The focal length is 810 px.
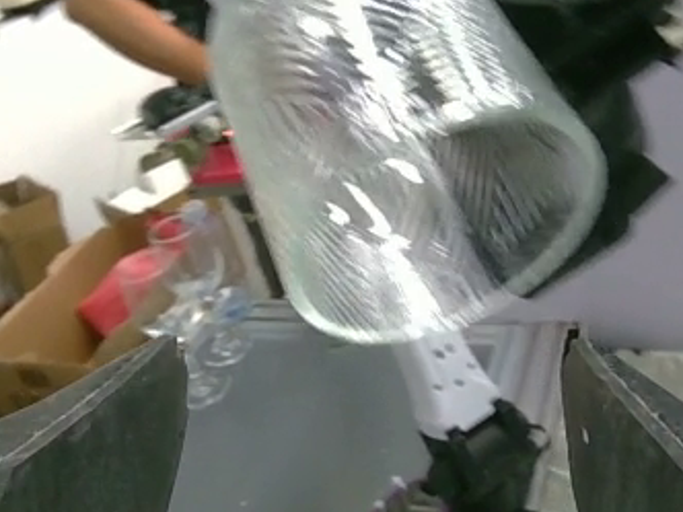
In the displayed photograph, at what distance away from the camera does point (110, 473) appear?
0.366ft

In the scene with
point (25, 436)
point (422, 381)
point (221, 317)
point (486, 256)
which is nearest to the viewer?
point (25, 436)

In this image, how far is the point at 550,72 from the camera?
272 mm

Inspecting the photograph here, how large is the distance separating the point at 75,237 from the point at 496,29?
9.594ft

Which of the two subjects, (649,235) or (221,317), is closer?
(649,235)

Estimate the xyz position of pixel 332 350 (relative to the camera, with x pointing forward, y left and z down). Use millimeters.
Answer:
(1043, 10, 121)

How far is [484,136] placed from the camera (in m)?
0.169

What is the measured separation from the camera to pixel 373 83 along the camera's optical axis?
6.46 inches

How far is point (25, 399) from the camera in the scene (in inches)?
46.22

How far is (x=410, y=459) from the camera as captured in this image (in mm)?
852

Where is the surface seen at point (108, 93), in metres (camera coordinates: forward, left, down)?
(3.150, 0.886, -0.621)

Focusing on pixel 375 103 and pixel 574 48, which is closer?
pixel 375 103

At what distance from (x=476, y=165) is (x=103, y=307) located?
1.222m

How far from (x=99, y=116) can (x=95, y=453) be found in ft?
10.371

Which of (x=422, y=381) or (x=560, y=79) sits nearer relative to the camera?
(x=560, y=79)

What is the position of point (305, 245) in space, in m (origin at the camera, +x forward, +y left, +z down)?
(0.173, 0.007, -0.002)

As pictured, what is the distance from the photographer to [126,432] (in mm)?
118

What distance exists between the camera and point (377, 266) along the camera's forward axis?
0.175 metres

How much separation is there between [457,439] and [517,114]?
52.6cm

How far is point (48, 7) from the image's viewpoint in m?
2.930

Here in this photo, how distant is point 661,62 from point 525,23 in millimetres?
51

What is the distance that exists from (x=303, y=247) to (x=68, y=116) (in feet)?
9.834

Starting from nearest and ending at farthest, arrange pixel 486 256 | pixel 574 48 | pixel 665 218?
1. pixel 486 256
2. pixel 574 48
3. pixel 665 218
